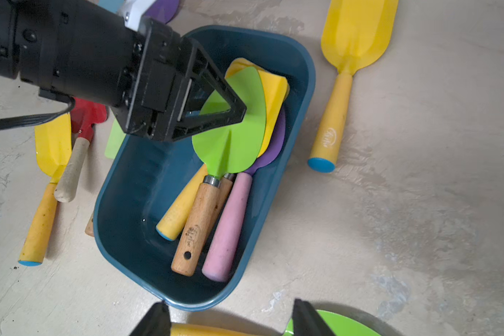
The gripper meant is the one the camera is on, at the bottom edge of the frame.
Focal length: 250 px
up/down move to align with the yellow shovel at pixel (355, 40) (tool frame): 9 centimetres up
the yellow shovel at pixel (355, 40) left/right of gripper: right
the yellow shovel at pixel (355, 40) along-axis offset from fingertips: 25 centimetres
